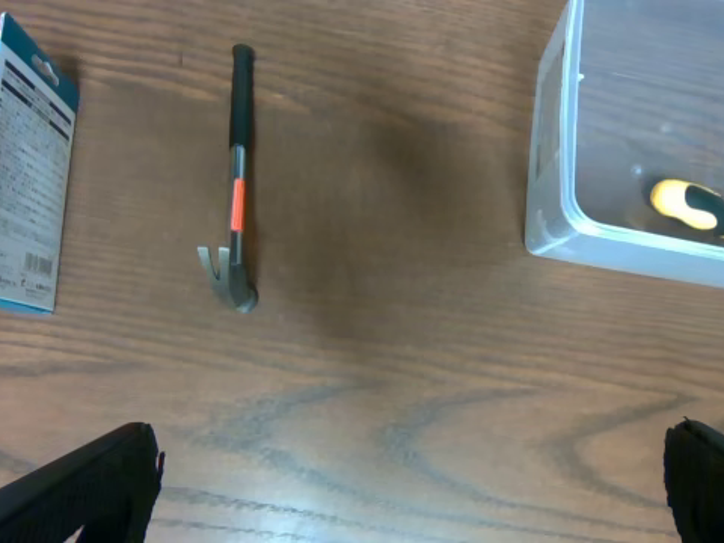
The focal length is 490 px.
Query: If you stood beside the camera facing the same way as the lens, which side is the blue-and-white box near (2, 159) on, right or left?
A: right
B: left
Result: B
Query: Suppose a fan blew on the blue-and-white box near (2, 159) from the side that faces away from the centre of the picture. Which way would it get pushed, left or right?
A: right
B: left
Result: A
